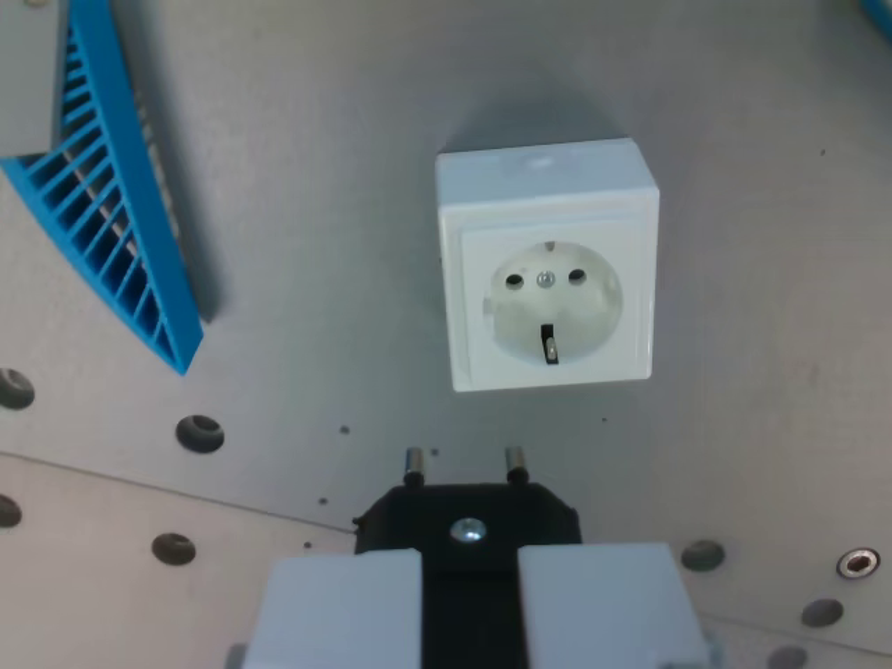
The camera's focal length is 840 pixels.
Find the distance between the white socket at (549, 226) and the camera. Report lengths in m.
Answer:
0.232 m.
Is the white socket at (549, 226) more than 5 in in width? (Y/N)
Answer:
N.
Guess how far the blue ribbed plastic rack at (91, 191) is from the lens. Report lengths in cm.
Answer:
25.2 cm.
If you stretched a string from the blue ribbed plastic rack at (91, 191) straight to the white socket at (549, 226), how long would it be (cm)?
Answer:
13.6 cm.
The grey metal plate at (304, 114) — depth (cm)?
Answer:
26.6 cm.
